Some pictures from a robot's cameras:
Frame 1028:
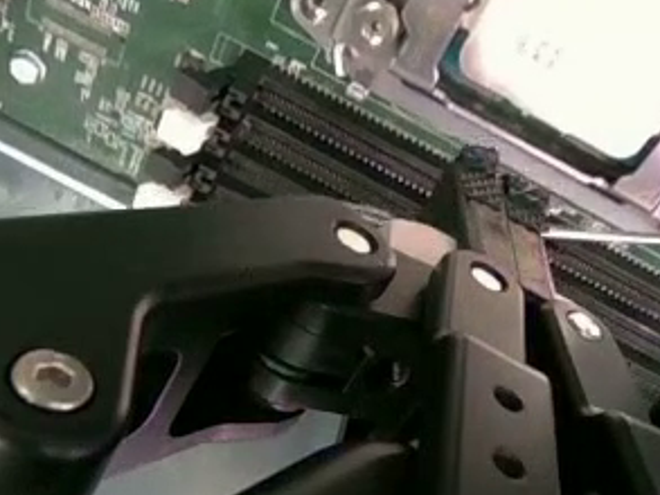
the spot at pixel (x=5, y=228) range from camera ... 87 mm
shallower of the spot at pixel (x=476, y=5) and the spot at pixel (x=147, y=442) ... The spot at pixel (x=147, y=442)
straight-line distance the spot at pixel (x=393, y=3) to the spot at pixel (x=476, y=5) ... 16 mm
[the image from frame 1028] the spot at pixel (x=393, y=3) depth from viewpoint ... 164 mm
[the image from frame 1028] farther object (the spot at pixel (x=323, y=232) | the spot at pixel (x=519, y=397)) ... The spot at pixel (x=323, y=232)
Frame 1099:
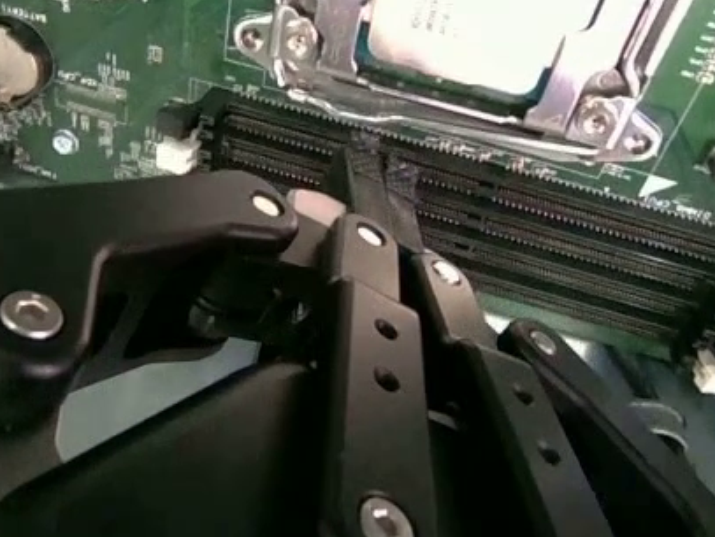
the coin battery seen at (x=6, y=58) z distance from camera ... 176 mm
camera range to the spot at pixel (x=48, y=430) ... 72 mm
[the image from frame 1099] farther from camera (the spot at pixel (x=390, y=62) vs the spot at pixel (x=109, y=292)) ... The spot at pixel (x=390, y=62)
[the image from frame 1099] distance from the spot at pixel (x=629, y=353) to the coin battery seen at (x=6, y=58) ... 190 mm
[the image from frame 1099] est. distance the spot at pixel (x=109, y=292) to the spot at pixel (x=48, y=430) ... 21 mm
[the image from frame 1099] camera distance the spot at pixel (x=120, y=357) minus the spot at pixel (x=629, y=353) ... -107 mm
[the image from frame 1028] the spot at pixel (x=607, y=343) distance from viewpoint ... 121 mm
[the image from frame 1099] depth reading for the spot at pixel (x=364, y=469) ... 68 mm
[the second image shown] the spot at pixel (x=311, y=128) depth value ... 174 mm
